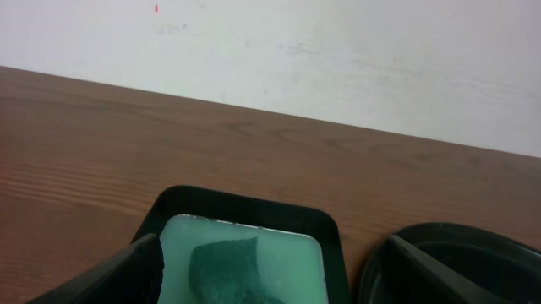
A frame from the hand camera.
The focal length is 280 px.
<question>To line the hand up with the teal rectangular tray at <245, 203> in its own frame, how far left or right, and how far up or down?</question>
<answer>Move the gripper 3.0 centimetres to the left and 11.1 centimetres down.</answer>
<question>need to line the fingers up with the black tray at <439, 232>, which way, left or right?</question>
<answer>From what I can see, right.</answer>
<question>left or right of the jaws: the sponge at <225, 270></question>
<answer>Easy: left.</answer>
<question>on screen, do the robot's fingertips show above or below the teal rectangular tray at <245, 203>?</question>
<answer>In the image, the robot's fingertips are below the teal rectangular tray at <245, 203>.</answer>
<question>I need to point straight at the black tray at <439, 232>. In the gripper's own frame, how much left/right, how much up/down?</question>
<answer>To center the black tray at <439, 232> on the tool axis, the gripper moves 21.7 centimetres to the right and 17.7 centimetres down.</answer>
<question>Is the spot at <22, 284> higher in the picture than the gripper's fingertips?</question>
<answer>No.</answer>
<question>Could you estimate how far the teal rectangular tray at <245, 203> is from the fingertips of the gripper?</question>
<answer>Close to 21.1 centimetres.</answer>
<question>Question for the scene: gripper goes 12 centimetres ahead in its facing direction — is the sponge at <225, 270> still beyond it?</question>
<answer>No</answer>
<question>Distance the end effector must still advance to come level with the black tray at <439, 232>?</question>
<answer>20.2 centimetres from the fingertips.</answer>
